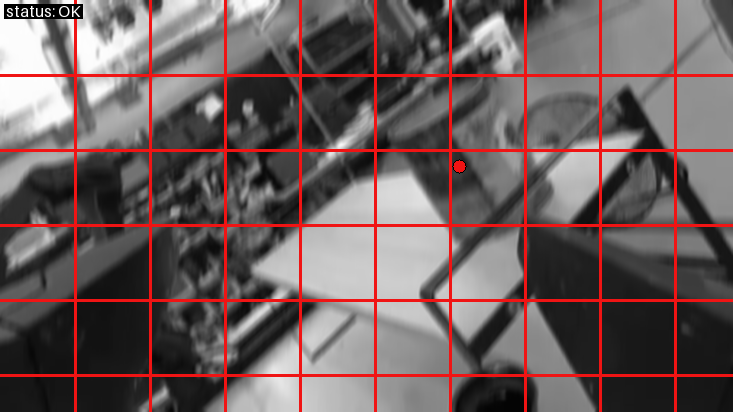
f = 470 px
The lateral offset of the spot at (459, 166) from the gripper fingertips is 8.9 cm right.
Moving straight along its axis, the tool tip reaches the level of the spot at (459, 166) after 17.8 cm.
